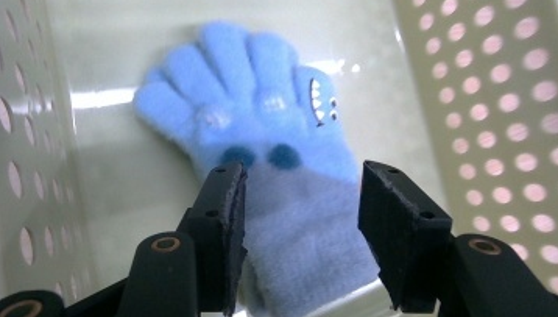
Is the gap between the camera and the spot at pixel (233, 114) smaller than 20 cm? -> Yes.
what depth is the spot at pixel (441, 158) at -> Approx. 20.6 cm.
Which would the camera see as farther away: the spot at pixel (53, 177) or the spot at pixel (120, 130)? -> The spot at pixel (120, 130).
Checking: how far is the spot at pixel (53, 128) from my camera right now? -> Approx. 12.3 cm.
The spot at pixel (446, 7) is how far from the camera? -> Approx. 18.9 cm.
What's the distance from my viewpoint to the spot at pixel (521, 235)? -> Approx. 17.2 cm.
